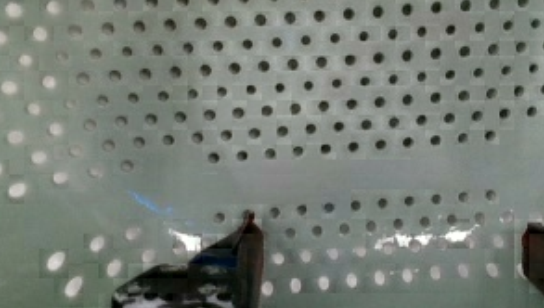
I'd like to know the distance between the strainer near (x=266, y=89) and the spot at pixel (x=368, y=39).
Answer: 3.5 centimeters.
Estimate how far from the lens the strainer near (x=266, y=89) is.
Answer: 17.4 centimeters.
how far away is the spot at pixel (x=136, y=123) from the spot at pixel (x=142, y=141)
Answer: 0.6 centimeters.
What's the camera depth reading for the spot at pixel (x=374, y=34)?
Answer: 17.3 centimeters.
